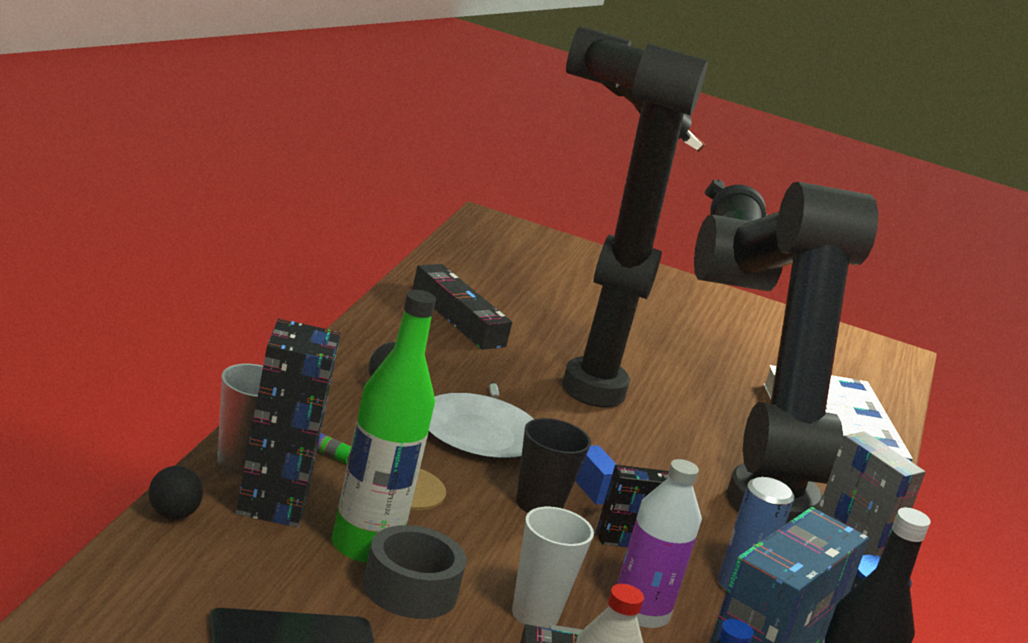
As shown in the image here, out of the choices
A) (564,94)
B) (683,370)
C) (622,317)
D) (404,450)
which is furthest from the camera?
(564,94)

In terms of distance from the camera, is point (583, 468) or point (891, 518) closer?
point (891, 518)

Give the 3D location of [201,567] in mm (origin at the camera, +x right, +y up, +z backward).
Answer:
(-320, -252, -1766)

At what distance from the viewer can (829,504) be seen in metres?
2.02

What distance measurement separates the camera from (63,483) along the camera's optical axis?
3.14 m

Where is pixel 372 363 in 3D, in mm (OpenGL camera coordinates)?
(-179, -53, -2178)

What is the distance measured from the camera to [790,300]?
210.8cm

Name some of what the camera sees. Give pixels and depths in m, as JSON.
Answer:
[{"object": "plate", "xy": [479, 424], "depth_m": 2.173}, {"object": "cup", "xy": [549, 462], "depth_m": 1.968}]

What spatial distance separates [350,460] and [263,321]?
84.32 inches

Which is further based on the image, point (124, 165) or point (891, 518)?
point (124, 165)

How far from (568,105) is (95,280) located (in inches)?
96.08

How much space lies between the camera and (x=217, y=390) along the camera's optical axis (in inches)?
140.99

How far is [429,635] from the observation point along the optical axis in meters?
1.75

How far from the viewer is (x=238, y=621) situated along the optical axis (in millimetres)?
1683

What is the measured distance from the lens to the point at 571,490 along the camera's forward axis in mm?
2082

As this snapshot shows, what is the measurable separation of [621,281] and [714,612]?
1.661ft

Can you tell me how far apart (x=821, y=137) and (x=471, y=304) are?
4154 mm

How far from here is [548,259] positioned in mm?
2739
